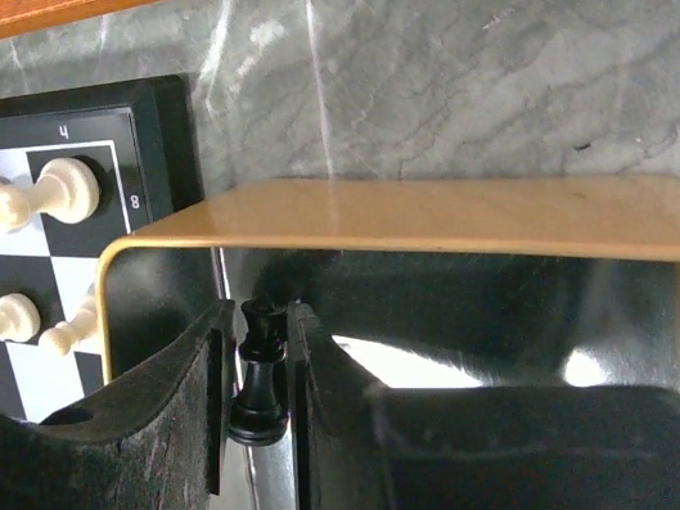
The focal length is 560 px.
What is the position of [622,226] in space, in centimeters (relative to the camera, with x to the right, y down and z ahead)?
(4.1, -0.4, 8.5)

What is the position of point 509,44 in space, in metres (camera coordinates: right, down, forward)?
(0.035, -0.043, 0.118)

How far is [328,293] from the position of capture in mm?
147

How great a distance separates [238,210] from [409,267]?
46 mm

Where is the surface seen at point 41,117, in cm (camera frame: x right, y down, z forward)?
(-8.1, -3.7, 14.3)

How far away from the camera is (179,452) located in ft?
0.293

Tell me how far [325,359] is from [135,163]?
73 millimetres

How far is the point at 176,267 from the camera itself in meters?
0.136

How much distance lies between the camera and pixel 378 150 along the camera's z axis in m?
0.134

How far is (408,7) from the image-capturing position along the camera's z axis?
12.2 cm

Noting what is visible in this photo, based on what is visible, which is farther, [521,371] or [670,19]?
[521,371]

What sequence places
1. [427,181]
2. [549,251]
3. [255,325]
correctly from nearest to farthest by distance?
[549,251]
[427,181]
[255,325]

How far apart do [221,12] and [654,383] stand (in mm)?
131

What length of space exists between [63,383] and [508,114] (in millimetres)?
155

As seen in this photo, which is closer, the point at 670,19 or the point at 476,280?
the point at 670,19

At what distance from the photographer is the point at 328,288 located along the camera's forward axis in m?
0.147

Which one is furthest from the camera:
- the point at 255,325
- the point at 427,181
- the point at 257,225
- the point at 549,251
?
the point at 255,325

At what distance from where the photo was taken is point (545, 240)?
8.1 centimetres

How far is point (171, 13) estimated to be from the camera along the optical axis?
14.0 centimetres

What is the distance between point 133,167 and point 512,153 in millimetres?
91

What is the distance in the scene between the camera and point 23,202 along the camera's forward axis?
0.126 m

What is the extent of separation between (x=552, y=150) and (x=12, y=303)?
15.7cm
